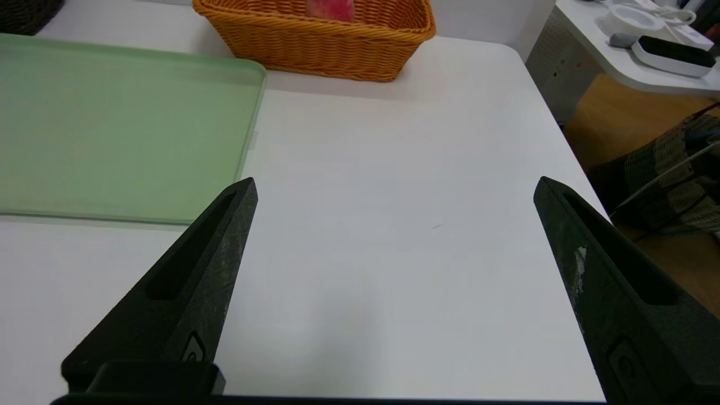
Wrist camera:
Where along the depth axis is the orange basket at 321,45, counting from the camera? about 454 mm
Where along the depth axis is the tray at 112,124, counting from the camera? about 393 mm
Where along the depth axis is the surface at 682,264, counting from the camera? about 1319 mm
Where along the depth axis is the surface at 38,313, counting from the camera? about 266 mm
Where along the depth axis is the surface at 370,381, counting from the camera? about 266 mm
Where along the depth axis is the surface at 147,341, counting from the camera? about 63 mm
